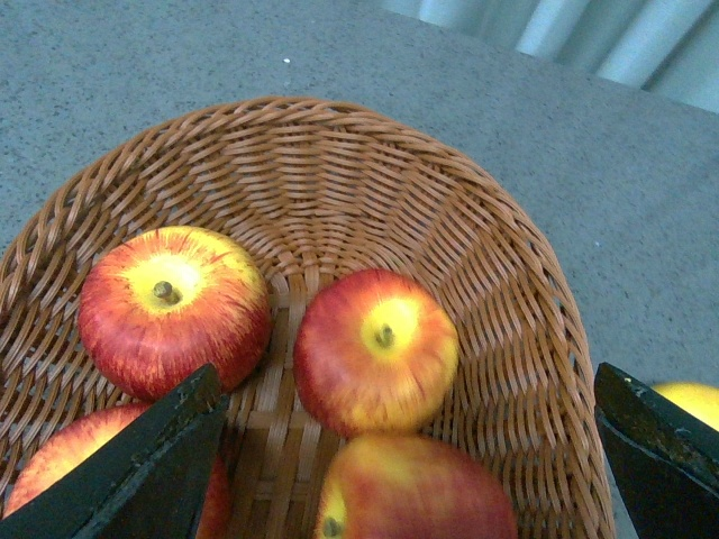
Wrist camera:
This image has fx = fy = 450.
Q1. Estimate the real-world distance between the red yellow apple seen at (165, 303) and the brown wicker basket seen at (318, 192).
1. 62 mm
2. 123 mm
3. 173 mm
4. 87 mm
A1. 2

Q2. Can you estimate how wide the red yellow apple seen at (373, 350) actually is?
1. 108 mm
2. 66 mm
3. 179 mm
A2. 2

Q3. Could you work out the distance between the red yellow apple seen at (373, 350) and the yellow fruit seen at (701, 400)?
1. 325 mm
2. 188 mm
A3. 2

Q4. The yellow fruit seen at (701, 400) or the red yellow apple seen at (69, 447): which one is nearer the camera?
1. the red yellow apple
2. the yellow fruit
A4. 1

